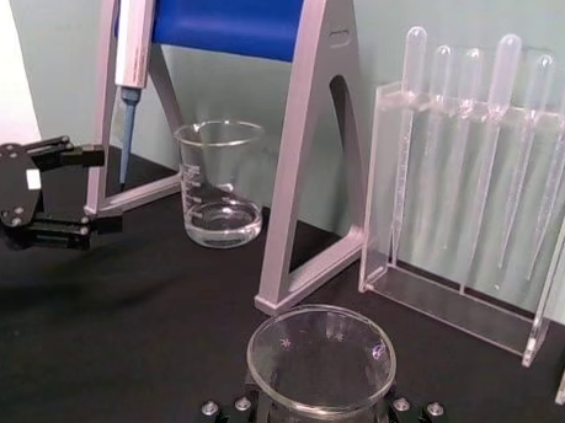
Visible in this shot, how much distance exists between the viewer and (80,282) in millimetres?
461

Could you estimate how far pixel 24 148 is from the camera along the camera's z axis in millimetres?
372

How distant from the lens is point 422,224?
0.464 m

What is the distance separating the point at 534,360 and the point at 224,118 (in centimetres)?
44.5

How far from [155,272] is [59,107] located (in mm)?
606

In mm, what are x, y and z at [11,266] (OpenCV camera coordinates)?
(-270, 55, 487)

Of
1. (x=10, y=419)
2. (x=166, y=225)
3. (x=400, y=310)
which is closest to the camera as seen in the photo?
(x=10, y=419)

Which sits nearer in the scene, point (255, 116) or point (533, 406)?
point (533, 406)

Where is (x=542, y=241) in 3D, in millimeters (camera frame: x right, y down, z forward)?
(213, 25, 390)

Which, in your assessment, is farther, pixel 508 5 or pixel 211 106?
pixel 211 106

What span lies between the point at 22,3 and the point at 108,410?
2.758ft

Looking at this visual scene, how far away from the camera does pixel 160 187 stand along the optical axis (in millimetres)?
638

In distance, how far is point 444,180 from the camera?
0.427 m

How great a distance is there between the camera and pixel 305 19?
1.170ft

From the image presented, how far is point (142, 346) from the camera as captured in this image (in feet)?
1.253

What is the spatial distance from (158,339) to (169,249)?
14.4 cm

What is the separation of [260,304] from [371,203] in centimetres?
12.8

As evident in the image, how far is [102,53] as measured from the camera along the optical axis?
1.718 feet

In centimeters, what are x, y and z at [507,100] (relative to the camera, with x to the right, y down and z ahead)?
(15.4, -7.6, 32.6)

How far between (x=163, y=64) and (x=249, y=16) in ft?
0.695

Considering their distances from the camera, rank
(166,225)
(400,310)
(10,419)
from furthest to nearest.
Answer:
(166,225), (400,310), (10,419)

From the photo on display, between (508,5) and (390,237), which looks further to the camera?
(390,237)

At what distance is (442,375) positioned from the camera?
35.2 centimetres
